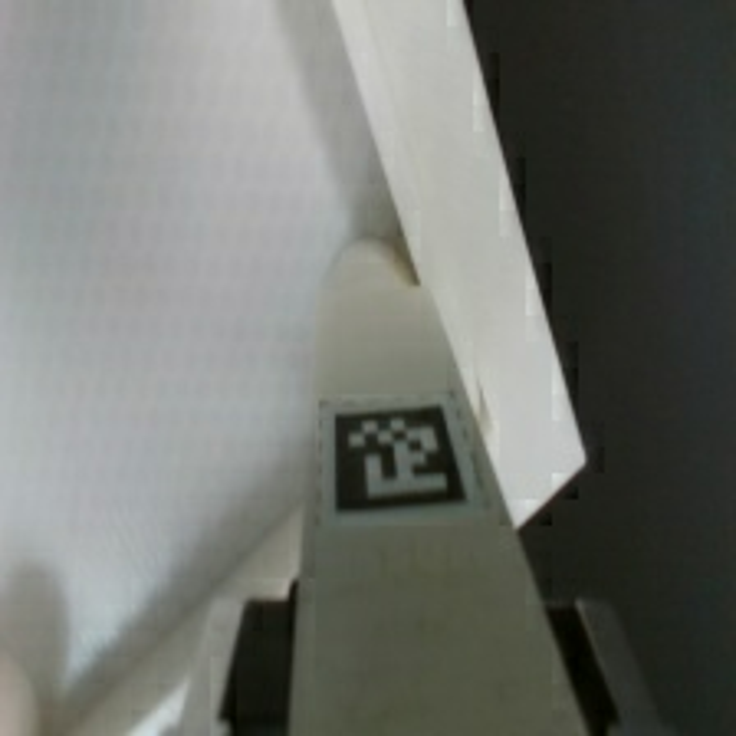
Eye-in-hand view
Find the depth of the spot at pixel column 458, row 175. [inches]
5.3 in
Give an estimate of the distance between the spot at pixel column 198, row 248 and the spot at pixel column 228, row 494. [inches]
2.0 in
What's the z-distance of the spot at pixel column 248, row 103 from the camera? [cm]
15.4 cm
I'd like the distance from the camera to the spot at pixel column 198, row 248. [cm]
16.3 cm
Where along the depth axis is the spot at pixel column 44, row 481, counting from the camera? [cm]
17.8 cm
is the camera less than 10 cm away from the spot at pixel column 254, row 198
no
